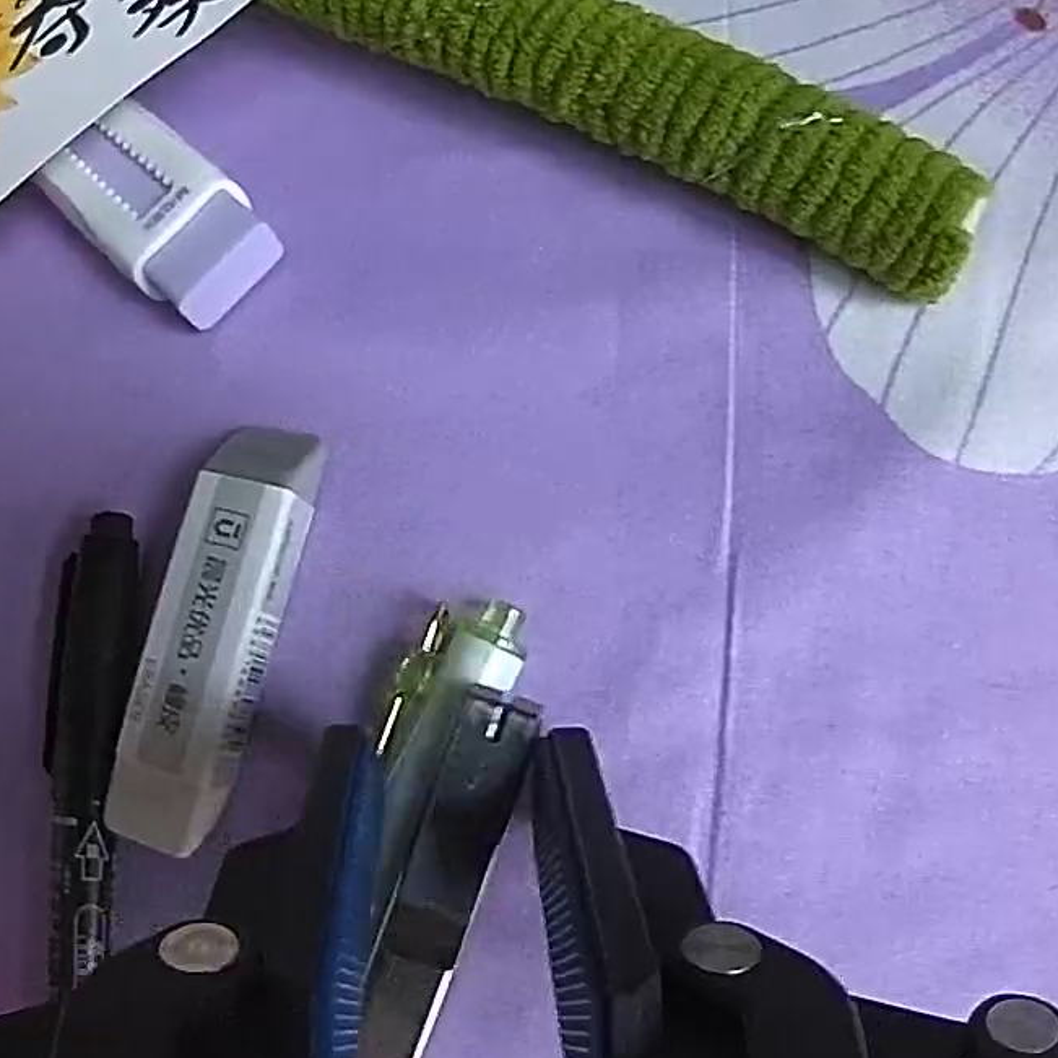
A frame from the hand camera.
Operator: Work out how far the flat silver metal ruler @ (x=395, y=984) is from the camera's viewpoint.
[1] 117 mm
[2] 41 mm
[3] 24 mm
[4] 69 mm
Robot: [1]
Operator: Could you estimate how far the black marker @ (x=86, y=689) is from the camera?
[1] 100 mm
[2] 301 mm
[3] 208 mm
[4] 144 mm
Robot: [4]
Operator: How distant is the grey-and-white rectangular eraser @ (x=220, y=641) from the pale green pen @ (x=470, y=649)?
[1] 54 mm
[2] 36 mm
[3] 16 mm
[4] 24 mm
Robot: [2]
